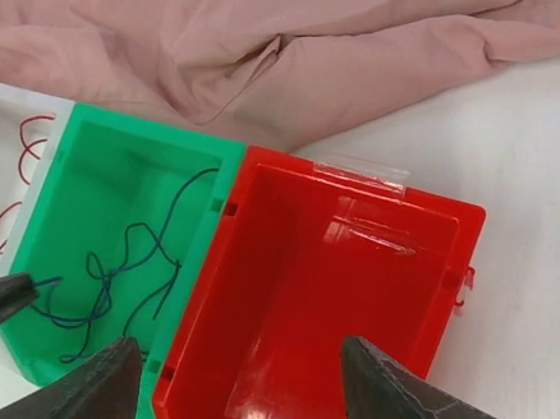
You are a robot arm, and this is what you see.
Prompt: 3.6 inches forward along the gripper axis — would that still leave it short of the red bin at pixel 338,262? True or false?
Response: true

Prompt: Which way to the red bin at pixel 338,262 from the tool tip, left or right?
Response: right

